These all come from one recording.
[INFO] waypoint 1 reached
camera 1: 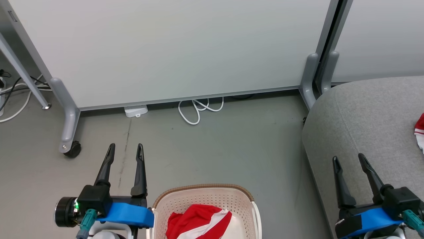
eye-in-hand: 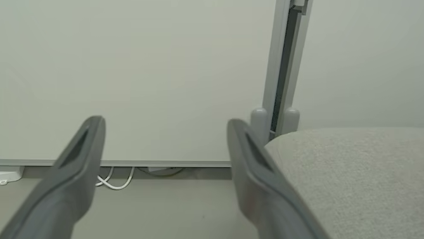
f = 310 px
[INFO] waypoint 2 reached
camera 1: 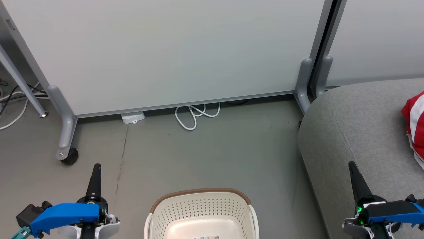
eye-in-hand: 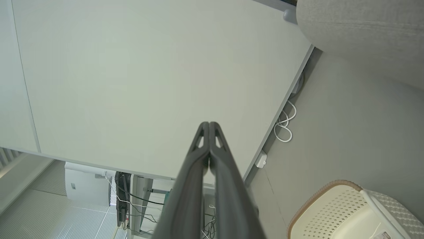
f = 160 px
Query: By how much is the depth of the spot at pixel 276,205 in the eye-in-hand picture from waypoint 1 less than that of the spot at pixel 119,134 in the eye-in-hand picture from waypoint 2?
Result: 74.2 centimeters
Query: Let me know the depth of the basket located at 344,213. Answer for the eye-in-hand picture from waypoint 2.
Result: 42.8 centimeters
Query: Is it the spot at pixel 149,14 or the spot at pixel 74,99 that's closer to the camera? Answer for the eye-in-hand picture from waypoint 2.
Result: the spot at pixel 149,14
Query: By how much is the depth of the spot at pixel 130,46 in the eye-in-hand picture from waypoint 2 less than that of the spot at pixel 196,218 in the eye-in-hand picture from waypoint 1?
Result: 15.6 centimeters
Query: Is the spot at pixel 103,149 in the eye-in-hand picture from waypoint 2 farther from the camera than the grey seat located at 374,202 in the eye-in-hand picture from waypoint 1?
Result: yes
